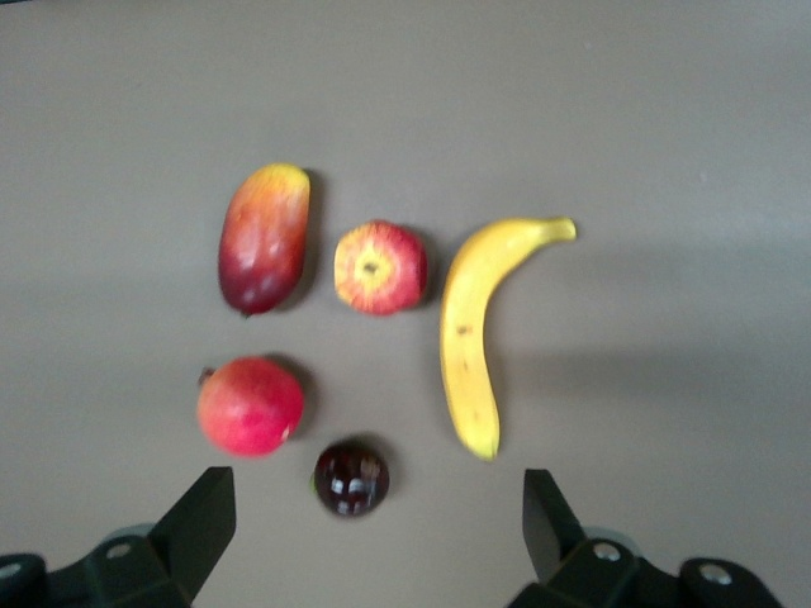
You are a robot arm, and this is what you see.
How far is it, along the gripper's heading, from the fingertips to the apple at 382,260?
Answer:
18.4 cm.
how much further does the gripper need to advance to be level with the banana at 497,250
Answer:
19.8 cm.
With respect to the gripper, is the plain red fruit at 251,399 located on the left or on the right?
Answer:
Left.
Give me the side offset to the banana at 497,250, measured from the fingertips.
Answer:
Right: 7.3 cm.
How far left/right must the TCP travel to sit in line with the dark fruit at 350,475?
Answer:
Left: 3.5 cm.
Given the gripper's current pointing direction, how far ahead of the fingertips is the dark fruit at 350,475?
Answer:
20.2 cm.
How far forward of the tool tip is the plain red fruit at 251,399, along the tool axis?
Answer:
20.0 cm.
